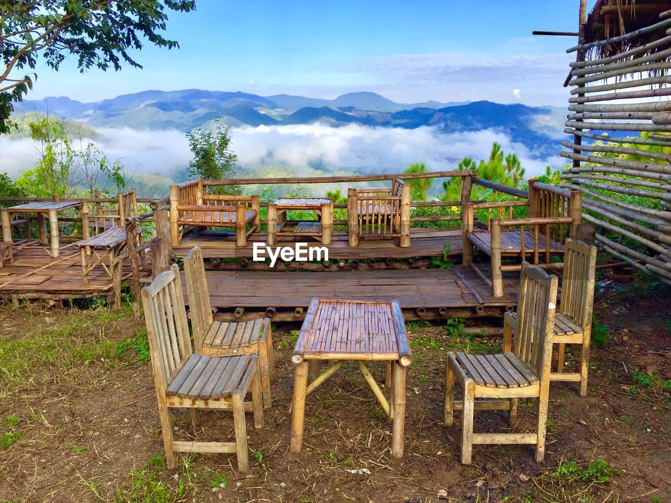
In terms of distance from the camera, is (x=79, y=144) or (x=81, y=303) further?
(x=79, y=144)

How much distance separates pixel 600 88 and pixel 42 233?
9.82 m

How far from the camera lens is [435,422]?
3936mm

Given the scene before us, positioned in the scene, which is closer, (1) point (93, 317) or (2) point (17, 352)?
(2) point (17, 352)

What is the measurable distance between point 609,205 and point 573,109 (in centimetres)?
225

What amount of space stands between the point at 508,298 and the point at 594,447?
240cm

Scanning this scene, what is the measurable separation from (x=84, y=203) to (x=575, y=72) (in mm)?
8684

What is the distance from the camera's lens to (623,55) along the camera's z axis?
764cm

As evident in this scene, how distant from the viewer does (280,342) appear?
18.6 ft

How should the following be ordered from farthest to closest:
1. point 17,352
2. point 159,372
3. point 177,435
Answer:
point 17,352 > point 177,435 > point 159,372

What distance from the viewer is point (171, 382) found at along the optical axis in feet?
10.8

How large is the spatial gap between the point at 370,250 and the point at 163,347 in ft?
15.3

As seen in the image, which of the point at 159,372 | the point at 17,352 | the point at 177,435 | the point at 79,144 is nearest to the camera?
the point at 159,372

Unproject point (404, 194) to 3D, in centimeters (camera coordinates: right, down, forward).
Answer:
(98, -81, 748)

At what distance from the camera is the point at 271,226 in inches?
297

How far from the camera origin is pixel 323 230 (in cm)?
773

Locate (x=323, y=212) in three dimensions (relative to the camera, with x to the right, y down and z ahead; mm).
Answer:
(-179, -560, 7641)

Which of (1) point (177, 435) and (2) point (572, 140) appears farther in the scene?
(2) point (572, 140)

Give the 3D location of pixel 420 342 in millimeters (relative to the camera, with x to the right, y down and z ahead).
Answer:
(894, 961, 5551)

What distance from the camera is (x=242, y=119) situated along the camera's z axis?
3956 centimetres

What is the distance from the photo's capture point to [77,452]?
3.62 metres

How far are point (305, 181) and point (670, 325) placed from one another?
5.51m

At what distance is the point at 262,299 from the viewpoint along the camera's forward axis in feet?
20.1
